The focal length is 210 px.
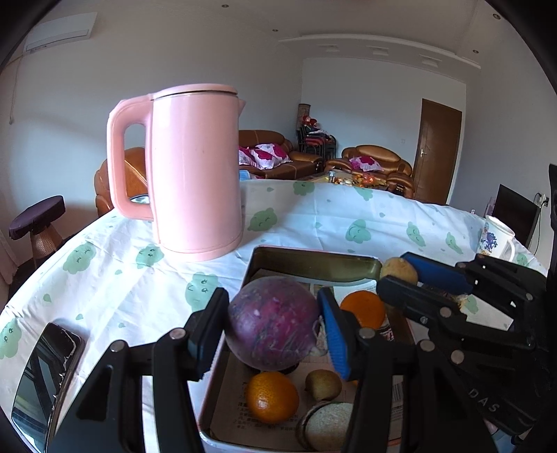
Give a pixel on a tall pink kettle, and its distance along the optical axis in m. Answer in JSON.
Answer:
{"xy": [195, 174], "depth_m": 0.234}

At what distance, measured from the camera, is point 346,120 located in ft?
12.062

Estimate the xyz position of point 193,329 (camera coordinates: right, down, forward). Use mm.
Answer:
(-33, 38, 78)

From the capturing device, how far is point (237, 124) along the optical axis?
254mm

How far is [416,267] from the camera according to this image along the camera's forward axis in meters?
0.119

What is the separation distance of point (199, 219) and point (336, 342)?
0.228 meters

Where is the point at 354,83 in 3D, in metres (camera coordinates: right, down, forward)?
(1.653, -3.142, 3.234)

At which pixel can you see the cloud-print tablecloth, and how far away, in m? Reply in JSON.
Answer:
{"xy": [348, 216], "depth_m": 0.389}

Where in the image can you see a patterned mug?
[496,237]

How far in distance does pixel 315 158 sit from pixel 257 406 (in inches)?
143.87

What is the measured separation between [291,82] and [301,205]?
4462 mm

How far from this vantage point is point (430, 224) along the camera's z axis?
15.16 inches

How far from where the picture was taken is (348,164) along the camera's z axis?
3166mm

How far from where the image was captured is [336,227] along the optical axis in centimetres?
37.7

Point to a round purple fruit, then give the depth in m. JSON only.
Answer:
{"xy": [273, 331], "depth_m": 0.085}

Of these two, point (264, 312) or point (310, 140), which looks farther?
point (310, 140)

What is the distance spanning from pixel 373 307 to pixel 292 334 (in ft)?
0.402

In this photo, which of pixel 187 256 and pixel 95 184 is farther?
pixel 95 184

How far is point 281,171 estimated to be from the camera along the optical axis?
8.355ft

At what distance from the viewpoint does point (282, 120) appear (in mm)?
3726

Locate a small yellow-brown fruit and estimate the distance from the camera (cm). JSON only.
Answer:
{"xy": [400, 268], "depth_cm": 11.3}

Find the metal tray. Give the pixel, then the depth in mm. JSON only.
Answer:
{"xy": [313, 260], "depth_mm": 239}

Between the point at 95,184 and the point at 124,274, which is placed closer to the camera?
the point at 124,274
